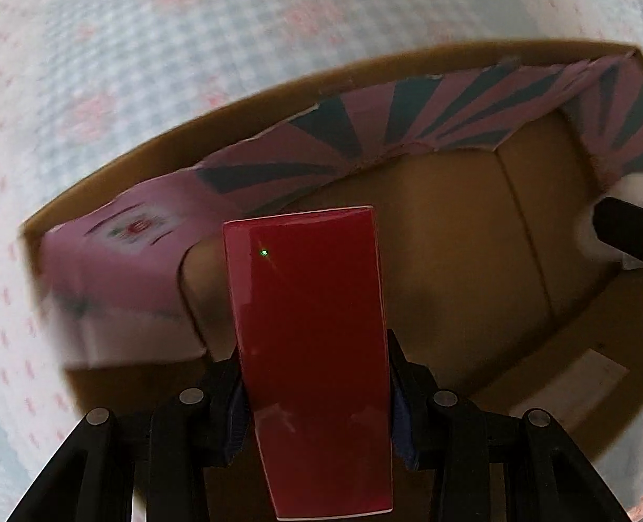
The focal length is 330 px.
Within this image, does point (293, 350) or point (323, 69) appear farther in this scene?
point (323, 69)

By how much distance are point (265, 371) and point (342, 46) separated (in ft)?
0.570

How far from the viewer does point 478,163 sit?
0.166 meters

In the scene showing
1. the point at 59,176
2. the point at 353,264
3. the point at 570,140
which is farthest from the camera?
the point at 570,140

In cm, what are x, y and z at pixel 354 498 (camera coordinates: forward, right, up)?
(8.7, 1.1, -8.0)

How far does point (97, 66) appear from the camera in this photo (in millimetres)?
153

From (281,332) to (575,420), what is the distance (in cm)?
15.1

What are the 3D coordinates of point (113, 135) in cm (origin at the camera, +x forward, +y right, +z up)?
(15.3, -12.3, 7.4)

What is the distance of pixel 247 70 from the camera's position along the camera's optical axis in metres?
0.157

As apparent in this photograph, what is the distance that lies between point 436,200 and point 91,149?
0.203 meters

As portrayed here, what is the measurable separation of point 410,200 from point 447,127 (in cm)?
4.7

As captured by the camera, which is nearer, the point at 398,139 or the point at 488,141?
the point at 398,139

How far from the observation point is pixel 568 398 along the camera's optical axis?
0.120 metres

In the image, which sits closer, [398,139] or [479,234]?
[398,139]

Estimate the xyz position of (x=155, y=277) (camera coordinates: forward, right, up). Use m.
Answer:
(0.132, -0.074, -0.007)

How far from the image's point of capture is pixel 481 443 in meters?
0.058

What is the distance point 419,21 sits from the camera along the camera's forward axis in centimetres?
16.1

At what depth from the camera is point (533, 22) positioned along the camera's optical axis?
16.5cm

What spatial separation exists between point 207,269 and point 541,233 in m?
0.195

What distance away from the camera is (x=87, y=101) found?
152mm

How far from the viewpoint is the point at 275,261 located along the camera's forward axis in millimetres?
88

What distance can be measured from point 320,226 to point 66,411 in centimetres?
20.7

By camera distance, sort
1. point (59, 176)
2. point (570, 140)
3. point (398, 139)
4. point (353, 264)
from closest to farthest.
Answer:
point (353, 264) → point (398, 139) → point (59, 176) → point (570, 140)
